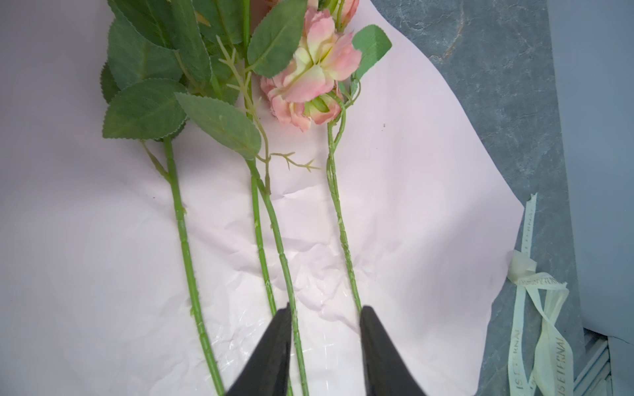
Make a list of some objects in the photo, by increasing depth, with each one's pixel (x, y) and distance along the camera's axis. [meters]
1. pink artificial flower: [324, 56], 0.147 m
2. pink artificial flower: [286, 112], 0.165 m
3. pink artificial flower: [312, 108], 0.170 m
4. white ribbon: [552, 371], 0.332 m

